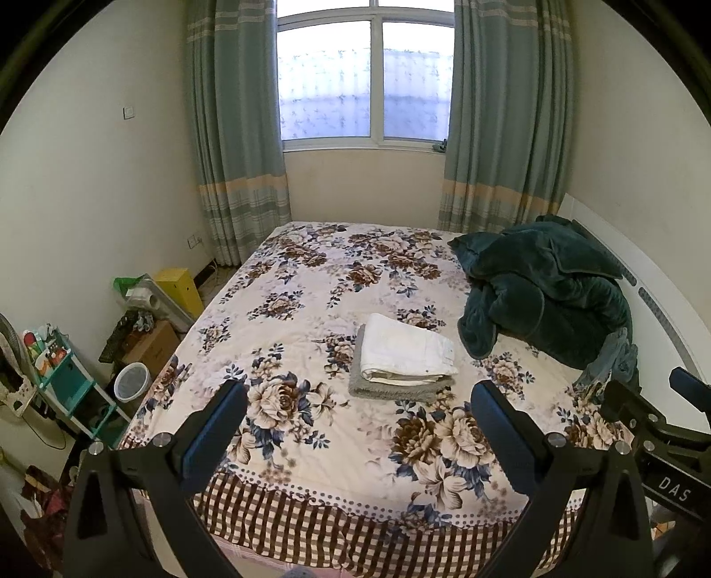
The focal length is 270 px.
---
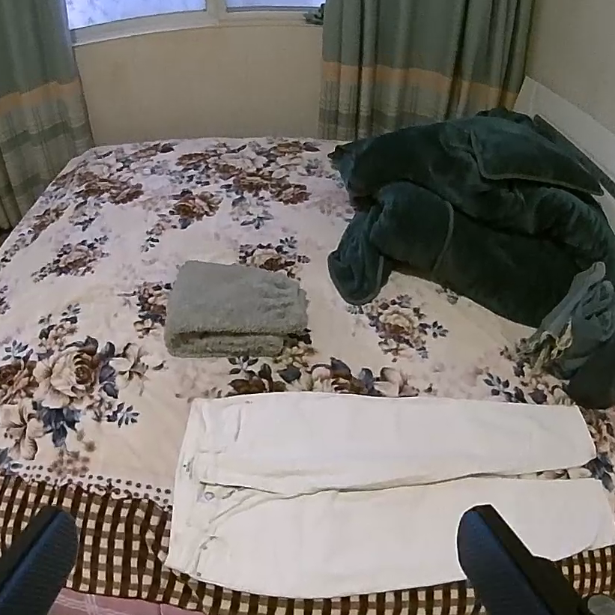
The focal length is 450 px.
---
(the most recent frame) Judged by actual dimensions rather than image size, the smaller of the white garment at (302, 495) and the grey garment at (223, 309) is the grey garment.
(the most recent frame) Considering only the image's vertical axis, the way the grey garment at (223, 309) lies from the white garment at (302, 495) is up.
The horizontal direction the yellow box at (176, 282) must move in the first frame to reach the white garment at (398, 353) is right.
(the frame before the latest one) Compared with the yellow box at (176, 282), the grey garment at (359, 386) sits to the right in the photo.
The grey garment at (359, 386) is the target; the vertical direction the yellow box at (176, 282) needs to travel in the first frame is down.
